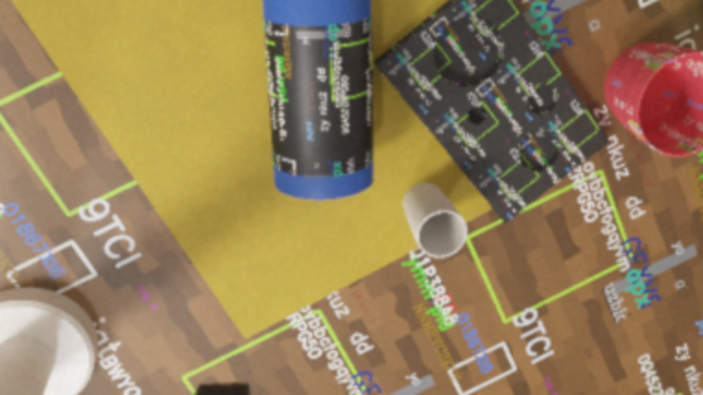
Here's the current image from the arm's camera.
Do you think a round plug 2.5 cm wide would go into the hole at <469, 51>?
yes
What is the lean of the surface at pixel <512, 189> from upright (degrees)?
90°
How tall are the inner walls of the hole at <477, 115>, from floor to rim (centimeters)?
0.9 cm
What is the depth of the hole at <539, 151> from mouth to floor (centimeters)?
0.7 cm
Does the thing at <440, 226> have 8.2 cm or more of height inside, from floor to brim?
no
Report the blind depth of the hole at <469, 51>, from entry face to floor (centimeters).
0.9 cm
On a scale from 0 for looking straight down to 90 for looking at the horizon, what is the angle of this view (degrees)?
24°
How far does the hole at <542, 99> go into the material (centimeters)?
0.7 cm
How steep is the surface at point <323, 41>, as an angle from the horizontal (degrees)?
0°
